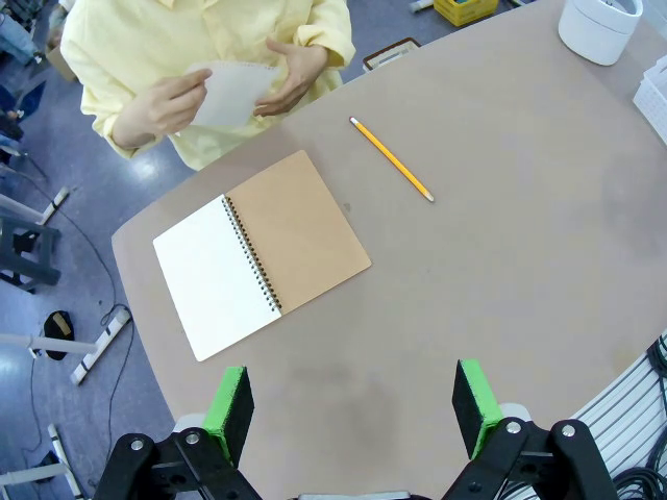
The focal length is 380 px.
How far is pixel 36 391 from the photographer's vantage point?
1.60m

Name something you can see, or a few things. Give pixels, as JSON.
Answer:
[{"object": "paper", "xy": [231, 92]}]

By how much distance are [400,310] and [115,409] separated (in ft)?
5.42

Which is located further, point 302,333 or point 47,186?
point 47,186

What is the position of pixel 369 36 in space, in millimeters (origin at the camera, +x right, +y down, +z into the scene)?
(189, -1111, 1701)

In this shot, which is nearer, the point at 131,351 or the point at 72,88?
the point at 131,351

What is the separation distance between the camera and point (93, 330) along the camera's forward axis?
1570 mm

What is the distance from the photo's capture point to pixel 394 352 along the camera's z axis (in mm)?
462

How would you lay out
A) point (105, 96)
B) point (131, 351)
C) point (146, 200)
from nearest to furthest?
point (105, 96) → point (131, 351) → point (146, 200)

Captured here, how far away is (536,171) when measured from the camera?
479 millimetres

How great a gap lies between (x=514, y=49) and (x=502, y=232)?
13.48 inches

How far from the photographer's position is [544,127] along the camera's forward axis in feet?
1.61

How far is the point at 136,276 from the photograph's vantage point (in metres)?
0.56

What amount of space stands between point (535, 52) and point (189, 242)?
26.05 inches

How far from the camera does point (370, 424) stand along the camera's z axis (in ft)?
1.46

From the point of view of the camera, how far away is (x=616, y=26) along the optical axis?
391 millimetres

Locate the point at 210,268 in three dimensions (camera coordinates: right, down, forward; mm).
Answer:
(-179, 20, 533)

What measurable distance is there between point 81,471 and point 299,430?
1.86 m
